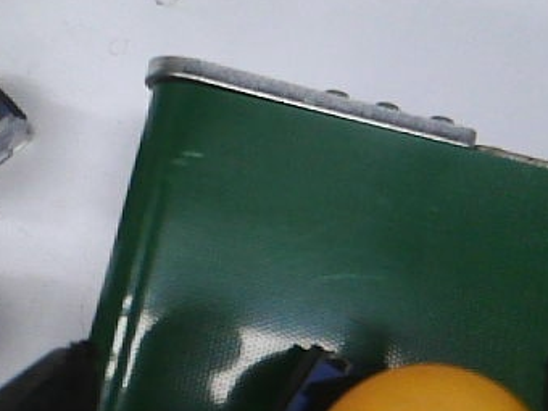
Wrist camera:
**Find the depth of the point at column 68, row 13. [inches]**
~10.3 in

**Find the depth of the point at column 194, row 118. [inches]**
~7.4 in

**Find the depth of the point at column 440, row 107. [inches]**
~10.6 in

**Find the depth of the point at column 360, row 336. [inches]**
~7.2 in

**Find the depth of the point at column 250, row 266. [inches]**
~7.2 in

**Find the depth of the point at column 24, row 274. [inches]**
~9.6 in

